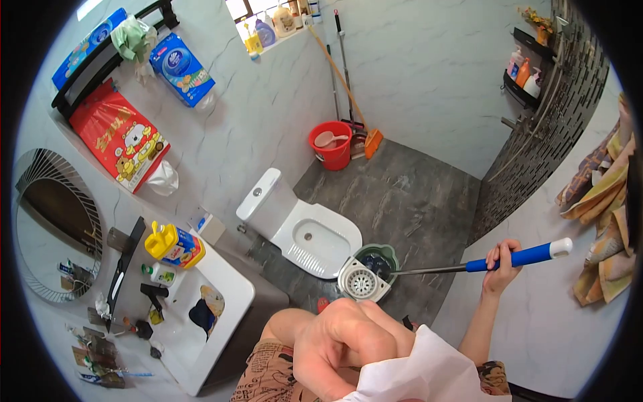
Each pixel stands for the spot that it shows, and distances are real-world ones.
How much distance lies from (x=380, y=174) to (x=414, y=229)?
535mm

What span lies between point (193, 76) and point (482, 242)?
170.3 centimetres

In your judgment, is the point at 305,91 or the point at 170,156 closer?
the point at 170,156

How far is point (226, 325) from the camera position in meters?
0.577

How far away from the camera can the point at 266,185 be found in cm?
118.7

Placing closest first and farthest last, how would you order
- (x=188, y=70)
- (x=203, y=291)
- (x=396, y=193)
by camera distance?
(x=188, y=70) < (x=203, y=291) < (x=396, y=193)

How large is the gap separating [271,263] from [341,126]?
119.9 cm

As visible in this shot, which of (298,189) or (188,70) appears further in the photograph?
(298,189)

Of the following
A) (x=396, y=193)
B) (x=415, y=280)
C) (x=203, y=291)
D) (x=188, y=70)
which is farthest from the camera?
(x=396, y=193)

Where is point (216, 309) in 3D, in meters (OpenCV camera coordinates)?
(-0.451, 0.440, 0.668)

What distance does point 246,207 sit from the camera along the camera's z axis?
1165 mm

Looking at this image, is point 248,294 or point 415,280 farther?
point 415,280

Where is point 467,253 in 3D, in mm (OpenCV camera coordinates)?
(975, 360, 1159)

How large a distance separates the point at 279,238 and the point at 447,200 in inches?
52.10

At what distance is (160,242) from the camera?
0.539 meters

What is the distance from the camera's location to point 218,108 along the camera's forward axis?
2.823ft

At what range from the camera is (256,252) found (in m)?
1.531

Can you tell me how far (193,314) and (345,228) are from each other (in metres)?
1.043

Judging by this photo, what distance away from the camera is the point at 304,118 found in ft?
4.831

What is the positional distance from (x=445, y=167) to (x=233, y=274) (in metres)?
1.728

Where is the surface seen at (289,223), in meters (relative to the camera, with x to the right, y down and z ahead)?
(-0.257, 0.155, 1.414)

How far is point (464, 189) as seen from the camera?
4.694ft

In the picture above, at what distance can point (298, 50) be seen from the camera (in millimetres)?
1087
